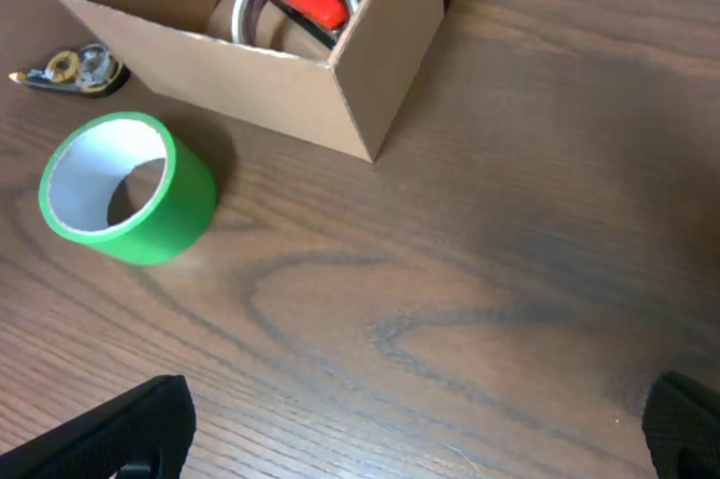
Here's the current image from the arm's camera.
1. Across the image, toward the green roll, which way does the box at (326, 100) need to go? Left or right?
Left.
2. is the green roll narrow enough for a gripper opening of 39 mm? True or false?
False.
